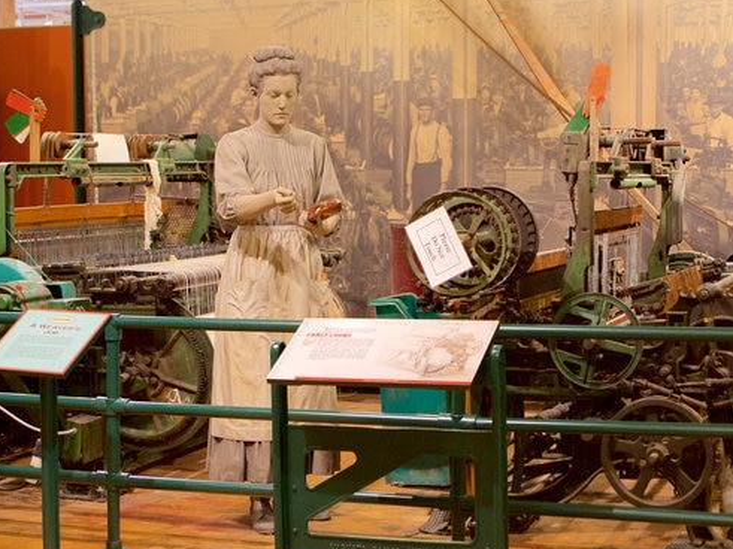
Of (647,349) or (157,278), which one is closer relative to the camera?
(647,349)

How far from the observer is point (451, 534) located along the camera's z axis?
4.80 metres

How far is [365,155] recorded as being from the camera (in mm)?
8258

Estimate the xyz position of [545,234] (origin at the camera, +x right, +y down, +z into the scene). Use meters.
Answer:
(0.99, -0.22, 7.83)

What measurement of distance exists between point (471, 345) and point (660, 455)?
1.13 metres

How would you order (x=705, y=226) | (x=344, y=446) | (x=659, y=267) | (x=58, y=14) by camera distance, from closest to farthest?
(x=344, y=446) → (x=659, y=267) → (x=705, y=226) → (x=58, y=14)

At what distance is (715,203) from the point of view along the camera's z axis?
7.42 metres

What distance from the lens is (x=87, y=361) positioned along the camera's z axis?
6.04 meters

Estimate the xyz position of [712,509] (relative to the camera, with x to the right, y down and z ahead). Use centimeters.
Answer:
(124, 85, 505)

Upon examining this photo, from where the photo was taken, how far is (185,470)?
6395 mm

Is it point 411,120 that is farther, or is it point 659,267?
point 411,120

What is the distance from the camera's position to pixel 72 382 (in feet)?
20.0

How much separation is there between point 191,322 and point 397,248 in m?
3.05

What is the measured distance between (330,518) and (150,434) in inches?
43.5

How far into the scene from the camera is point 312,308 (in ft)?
18.6

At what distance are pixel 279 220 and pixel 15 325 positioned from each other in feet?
3.90

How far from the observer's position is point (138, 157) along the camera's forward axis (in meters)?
7.81

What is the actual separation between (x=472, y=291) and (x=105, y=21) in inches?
182

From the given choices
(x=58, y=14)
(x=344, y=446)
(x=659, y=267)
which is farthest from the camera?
(x=58, y=14)

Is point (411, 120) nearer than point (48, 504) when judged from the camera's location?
No

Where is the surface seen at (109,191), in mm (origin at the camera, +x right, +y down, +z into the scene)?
(-1595, -520, 9153)

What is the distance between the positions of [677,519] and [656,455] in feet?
2.48

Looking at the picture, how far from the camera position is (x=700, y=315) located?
5182 mm
